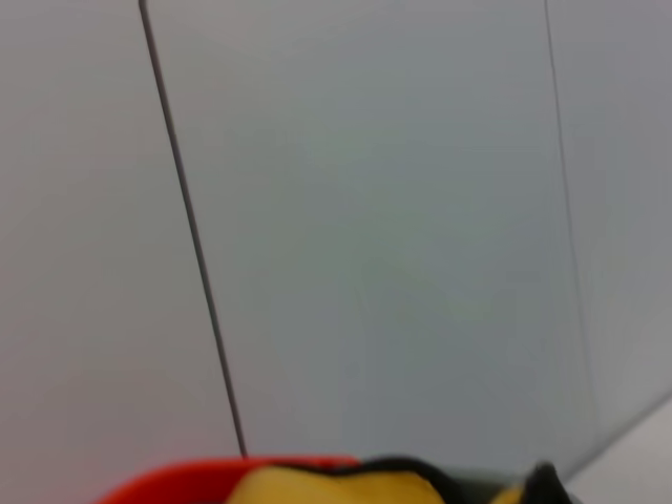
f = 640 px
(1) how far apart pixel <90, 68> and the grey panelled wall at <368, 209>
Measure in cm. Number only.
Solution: 19.6
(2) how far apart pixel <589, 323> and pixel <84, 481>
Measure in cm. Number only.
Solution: 47.9
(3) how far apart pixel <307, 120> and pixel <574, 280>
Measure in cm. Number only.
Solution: 33.3
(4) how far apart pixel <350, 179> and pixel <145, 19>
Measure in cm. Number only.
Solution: 15.9
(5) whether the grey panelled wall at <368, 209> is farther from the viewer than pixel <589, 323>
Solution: No.
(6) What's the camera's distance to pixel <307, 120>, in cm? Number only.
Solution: 39.9
